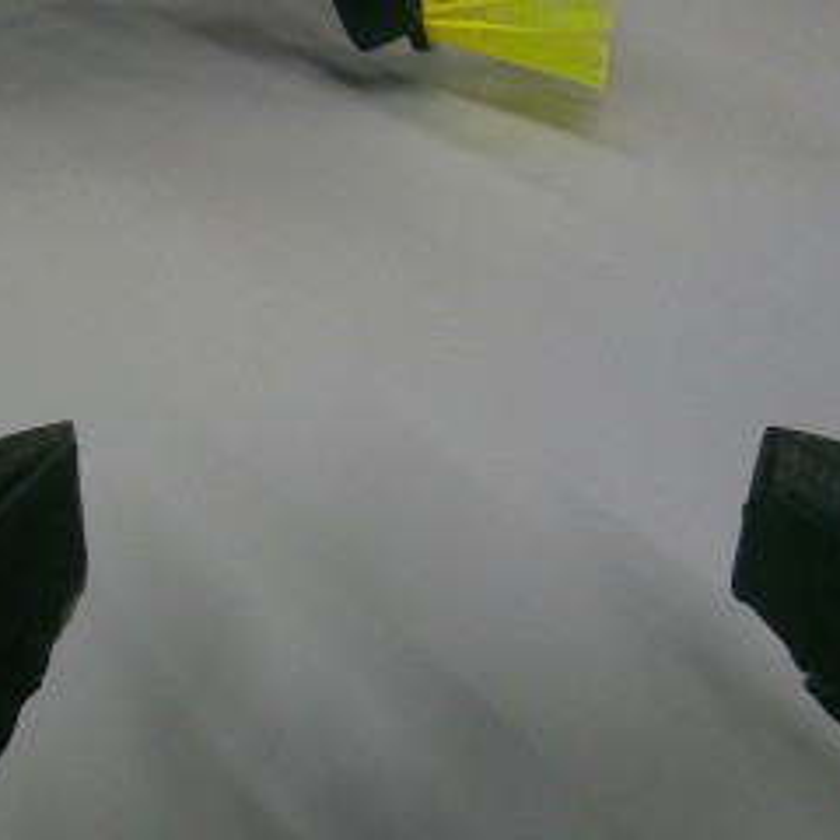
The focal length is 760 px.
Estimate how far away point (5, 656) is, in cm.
7.4
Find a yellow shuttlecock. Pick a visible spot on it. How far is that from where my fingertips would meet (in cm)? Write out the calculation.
Where the fingertips would meet: pixel (391, 463), depth ≈ 11.2 cm
Yellow shuttlecock: pixel (547, 36), depth ≈ 23.5 cm
Ahead = object depth - fingertip depth = 23.5 - 11.2 = 12.3 cm
Right of the fingertips ≈ 5.8 cm
Down from the fingertips ≈ -12.5 cm
Straight-line distance = sqrt(ahead^2 + right^2 + down^2) = sqrt(12.3^2 + 5.8^2 + (-12.5)^2) = 18.5 cm
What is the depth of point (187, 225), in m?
0.22
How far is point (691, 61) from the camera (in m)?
0.29
